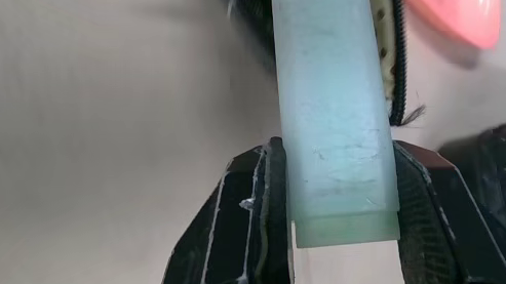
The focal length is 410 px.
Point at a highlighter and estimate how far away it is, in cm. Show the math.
Position in the image: (328, 62)
Edge pixels: (276, 58), (377, 50)
Size in pixels = √((377 − 276)² + (58 − 50)²) = 101 px
Actual size ≈ 2.4 cm
Distance from the camera = focal length × actual size ÷ size in pixels = 410 × 2.4 ÷ 101 = 9.7 cm
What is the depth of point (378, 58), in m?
0.10
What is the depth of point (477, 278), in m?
0.06
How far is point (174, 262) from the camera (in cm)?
6.2
